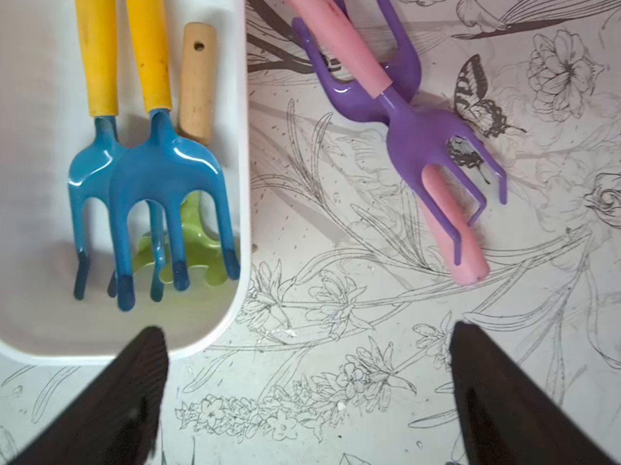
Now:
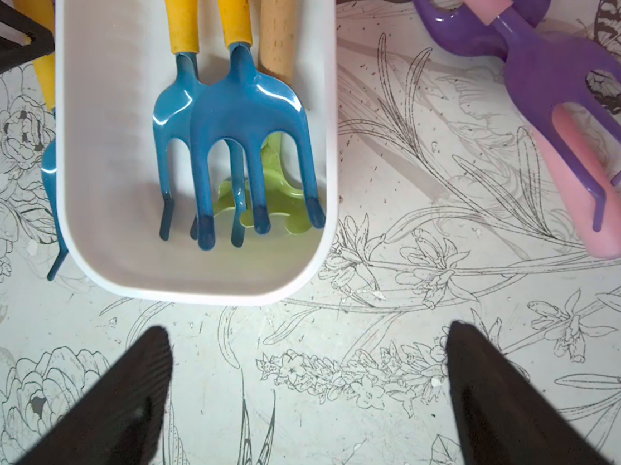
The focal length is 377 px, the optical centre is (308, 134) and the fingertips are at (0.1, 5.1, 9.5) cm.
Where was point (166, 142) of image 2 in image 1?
[83, 202]
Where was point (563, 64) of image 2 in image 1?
[430, 131]
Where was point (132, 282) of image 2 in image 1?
[40, 347]
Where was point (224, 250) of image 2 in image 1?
[142, 306]
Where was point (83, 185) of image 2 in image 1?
out of view
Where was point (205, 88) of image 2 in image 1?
[126, 151]
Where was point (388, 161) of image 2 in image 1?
[297, 211]
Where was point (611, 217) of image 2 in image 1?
[467, 252]
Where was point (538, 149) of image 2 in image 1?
[416, 197]
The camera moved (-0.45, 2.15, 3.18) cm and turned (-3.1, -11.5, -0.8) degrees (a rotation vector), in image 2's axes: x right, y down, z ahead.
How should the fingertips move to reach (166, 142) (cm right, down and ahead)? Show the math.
In image 1: (83, 202)
Lens distortion: small, but non-square pixels can throw off triangulation
Depth by eye ≈ 25.7 cm
Right of the camera = (x - centre x) · depth / focal length = (166 - 308) · 25.7 / 377 = -9.7 cm
Down from the camera = (y - centre y) · depth / focal length = (142 - 134) · 25.7 / 377 = 0.5 cm
From the fingertips = (right, down, depth) - fingertips = (-9.7, 0.5, 25.7) - (0.1, 5.1, 9.5) = (-9.8, -4.6, 16.2) cm
Would the fingertips close on that exact spot? no
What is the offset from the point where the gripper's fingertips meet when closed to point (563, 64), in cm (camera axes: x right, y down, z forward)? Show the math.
In image 1: (430, 131)
Lens distortion: small, but non-square pixels can throw off triangulation
Depth by eye ≈ 20.0 cm
Right of the camera ≈ 13.5 cm
Down from the camera ≈ -3.5 cm
From the fingertips = (right, down, depth) - fingertips = (13.5, -3.5, 20.0) - (0.1, 5.1, 9.5) = (13.4, -8.6, 10.5) cm
Would the fingertips close on that exact spot? no
